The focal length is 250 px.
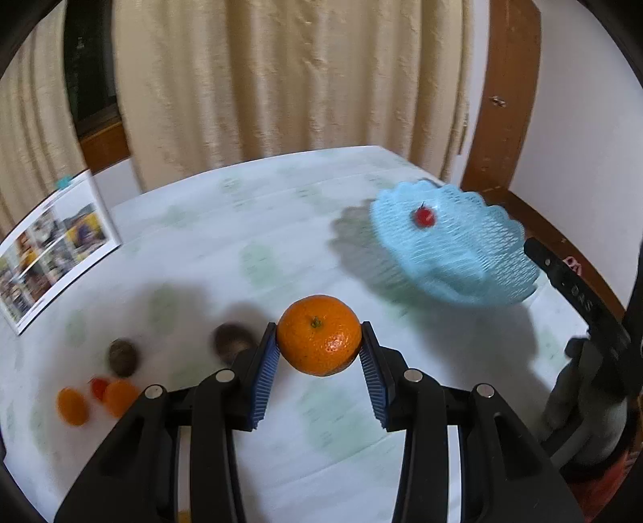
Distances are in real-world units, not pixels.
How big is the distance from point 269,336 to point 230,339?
0.096 m

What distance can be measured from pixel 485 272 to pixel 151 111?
2.512ft

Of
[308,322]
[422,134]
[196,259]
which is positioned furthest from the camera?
[422,134]

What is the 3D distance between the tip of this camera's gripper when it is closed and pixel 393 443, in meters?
0.116

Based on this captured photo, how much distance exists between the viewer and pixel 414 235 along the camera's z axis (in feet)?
0.995

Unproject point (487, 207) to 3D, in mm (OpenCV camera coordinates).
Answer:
(241, -83, 288)

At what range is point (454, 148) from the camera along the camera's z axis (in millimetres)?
841

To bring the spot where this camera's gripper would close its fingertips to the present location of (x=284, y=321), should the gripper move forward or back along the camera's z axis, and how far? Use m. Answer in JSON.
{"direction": "back", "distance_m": 0.021}

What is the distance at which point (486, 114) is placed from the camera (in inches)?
40.62

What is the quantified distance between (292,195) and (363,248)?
0.514ft

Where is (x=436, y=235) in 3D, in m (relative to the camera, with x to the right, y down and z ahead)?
(0.161, -0.041, 0.310)

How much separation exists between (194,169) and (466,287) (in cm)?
67.4

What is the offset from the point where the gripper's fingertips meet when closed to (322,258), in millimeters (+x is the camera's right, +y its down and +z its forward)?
(4, -43, 153)

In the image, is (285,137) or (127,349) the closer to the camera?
(127,349)

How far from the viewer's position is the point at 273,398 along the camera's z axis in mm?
175

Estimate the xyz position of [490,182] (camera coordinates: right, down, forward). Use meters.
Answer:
(1.371, -0.667, 1.553)

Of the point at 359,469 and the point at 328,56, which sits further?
the point at 328,56

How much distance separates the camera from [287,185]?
15.96 inches

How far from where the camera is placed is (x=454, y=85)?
0.649 meters

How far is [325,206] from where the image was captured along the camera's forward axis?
36.1 cm

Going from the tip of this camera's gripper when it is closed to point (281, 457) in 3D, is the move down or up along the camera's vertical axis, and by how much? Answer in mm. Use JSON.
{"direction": "down", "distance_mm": 107}

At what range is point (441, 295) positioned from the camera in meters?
0.191

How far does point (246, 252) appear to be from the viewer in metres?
0.291

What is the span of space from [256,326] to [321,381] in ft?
0.262

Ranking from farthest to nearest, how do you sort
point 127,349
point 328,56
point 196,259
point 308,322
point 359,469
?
1. point 328,56
2. point 196,259
3. point 127,349
4. point 359,469
5. point 308,322

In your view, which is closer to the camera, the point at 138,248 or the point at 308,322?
the point at 308,322

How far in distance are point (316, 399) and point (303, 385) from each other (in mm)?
16
